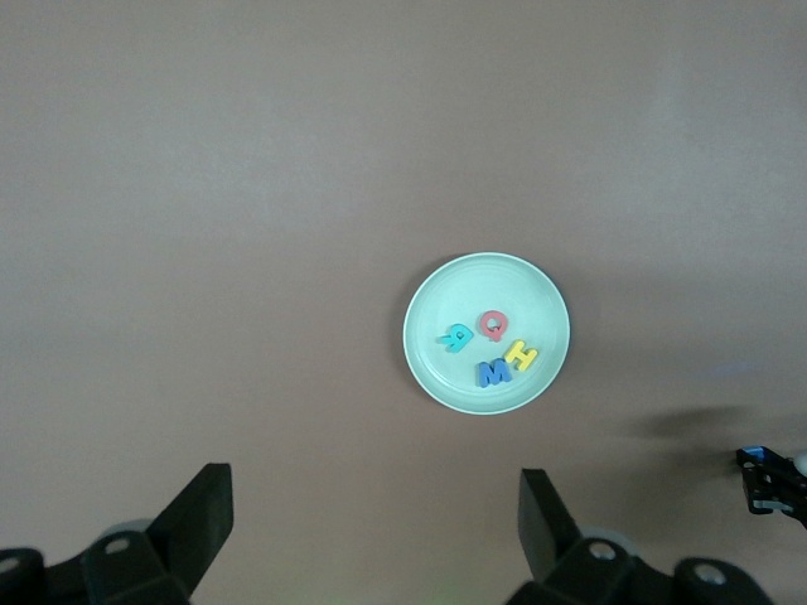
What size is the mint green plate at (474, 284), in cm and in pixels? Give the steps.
Actual span ≈ 19.7 cm
Opposite edges: (404, 333), (569, 333)
Span in pixels = 569 − 404 = 165 px
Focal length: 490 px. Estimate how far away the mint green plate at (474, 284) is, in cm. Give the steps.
Depth = focal length × actual span / span in pixels = 490 × 19.7 / 165 = 58.5 cm
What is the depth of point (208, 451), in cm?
64.0
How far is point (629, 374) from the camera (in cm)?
62.0
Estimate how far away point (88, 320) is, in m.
0.61
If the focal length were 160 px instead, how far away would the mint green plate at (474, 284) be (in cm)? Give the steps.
Depth = focal length × actual span / span in pixels = 160 × 19.7 / 165 = 19.1 cm
